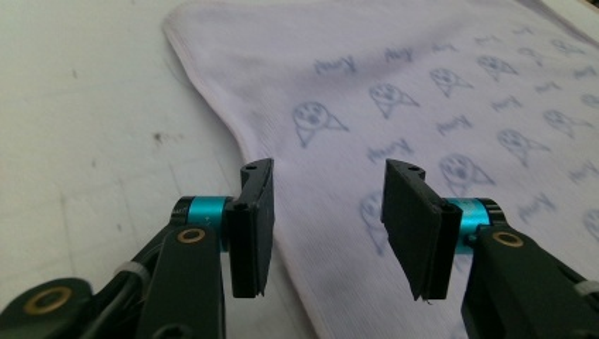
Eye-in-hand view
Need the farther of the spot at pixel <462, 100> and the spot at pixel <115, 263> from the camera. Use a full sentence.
Between the spot at pixel <462, 100> and the spot at pixel <115, 263>, the one lying at greater depth is the spot at pixel <462, 100>.
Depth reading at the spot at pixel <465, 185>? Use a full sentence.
Relative to the camera, the spot at pixel <465, 185> sits at a depth of 6.2 inches.
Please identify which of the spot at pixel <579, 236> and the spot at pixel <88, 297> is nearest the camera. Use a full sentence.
The spot at pixel <579, 236> and the spot at pixel <88, 297> differ in depth, and the closer of them is the spot at pixel <88, 297>.
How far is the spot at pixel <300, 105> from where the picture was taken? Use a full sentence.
Looking through the camera, the spot at pixel <300, 105> is about 6.6 inches away.
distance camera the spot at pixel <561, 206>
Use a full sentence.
The depth of the spot at pixel <561, 206> is 6.4 inches.
